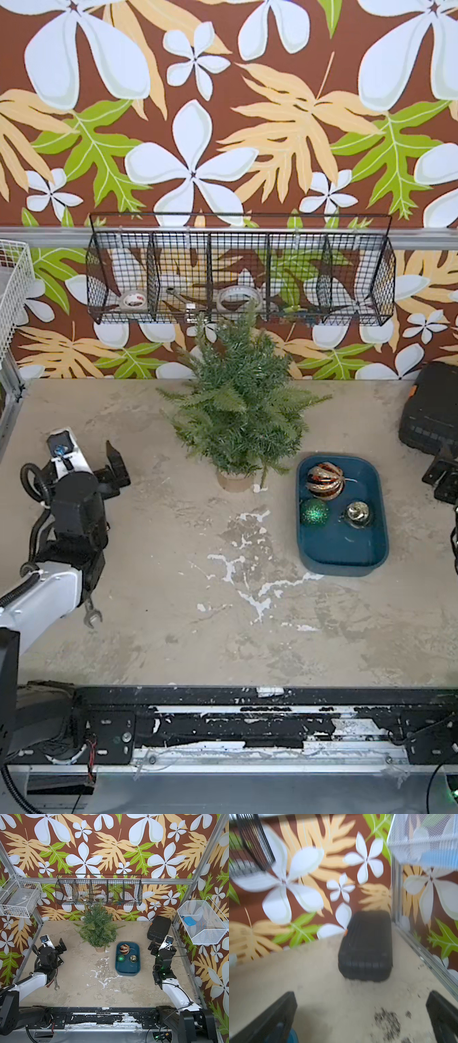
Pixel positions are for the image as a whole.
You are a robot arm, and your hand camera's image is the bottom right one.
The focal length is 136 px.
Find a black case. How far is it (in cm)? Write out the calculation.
Pixel: (366, 947)
Opposite edges: (340, 945), (392, 945)
Size in the image = 392 - 340 = 52 px
Real size ≈ 14.1 cm
Depth = focal length * real size / size in the image = 136 * 14.1 / 52 = 36.9 cm
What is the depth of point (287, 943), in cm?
51.2
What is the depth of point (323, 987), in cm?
35.8
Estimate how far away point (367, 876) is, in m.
0.492
